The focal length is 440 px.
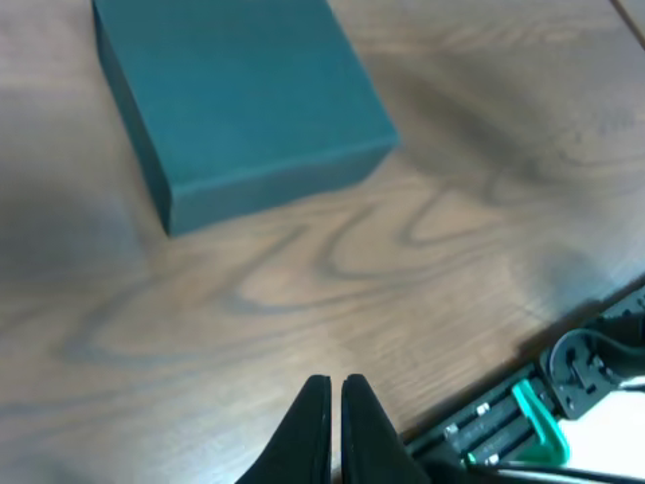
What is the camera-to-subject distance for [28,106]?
14.25 inches

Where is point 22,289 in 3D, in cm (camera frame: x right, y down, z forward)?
(-21.5, 3.4, 31.5)

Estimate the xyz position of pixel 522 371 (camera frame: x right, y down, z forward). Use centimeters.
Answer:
(19.9, 12.9, 42.7)

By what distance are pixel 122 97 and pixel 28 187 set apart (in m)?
0.100

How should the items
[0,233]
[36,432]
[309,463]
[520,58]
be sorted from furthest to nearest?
[520,58]
[0,233]
[36,432]
[309,463]

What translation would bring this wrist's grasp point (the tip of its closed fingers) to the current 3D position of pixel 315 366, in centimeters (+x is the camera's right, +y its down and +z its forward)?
(-0.8, 7.2, 27.5)

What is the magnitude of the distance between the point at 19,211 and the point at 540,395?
48.4 centimetres

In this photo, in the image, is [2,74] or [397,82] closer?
[2,74]

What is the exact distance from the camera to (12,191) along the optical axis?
0.336 m

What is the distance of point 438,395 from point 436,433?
0.038 metres

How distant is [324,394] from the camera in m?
0.081

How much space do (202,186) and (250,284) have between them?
0.348 feet

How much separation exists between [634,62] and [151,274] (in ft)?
2.925

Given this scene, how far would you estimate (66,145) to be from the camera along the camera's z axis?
362 millimetres

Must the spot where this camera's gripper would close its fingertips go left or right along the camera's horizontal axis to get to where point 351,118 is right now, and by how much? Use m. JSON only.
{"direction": "right", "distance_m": 0.023}

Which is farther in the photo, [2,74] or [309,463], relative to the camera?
[2,74]

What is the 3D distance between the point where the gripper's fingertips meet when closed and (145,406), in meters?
0.270

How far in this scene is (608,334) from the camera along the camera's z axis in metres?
0.431

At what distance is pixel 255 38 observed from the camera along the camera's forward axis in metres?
0.363

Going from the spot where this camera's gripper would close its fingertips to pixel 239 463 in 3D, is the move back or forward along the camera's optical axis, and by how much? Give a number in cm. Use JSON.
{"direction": "forward", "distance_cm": 23.0}

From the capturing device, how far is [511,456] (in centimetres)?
39.0

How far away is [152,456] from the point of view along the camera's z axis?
0.307 meters

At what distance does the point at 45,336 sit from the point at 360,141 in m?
0.279

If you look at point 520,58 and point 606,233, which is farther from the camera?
point 520,58

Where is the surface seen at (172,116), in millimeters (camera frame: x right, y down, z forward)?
(-106, -89, 311)

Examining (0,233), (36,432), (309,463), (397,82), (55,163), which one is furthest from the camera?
(397,82)

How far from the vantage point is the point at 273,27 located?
37.4 cm
